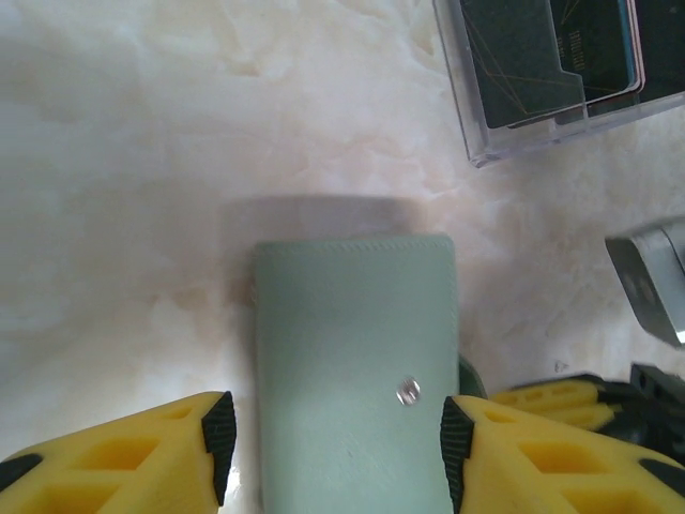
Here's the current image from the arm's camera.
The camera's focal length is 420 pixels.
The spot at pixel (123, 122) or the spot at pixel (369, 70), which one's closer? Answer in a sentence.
It looks like the spot at pixel (123, 122) is nearer.
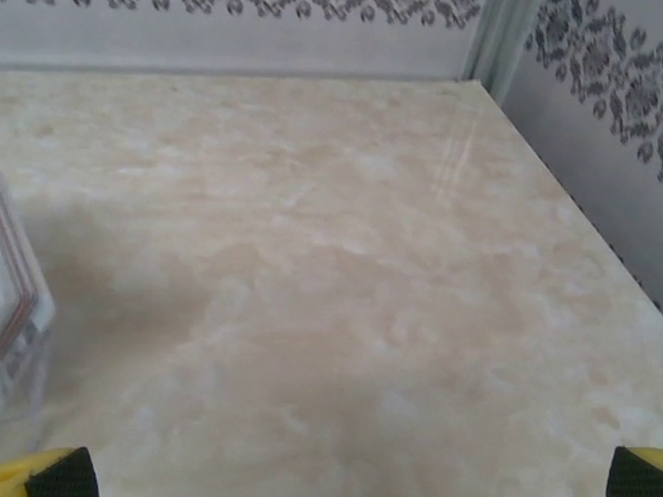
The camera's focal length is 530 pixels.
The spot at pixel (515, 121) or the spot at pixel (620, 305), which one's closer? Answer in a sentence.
It looks like the spot at pixel (620, 305) is nearer.
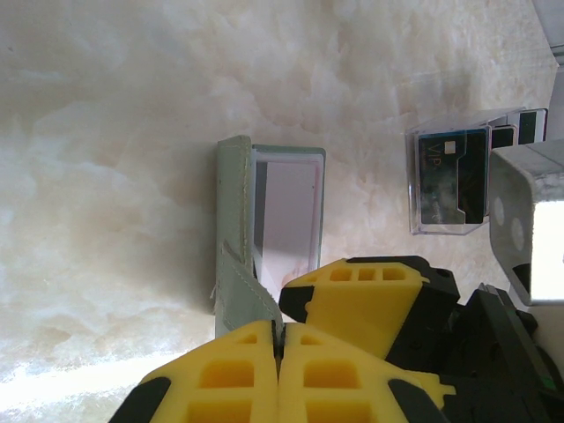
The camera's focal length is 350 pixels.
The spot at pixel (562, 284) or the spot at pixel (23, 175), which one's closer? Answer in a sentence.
It looks like the spot at pixel (562, 284) is nearer.
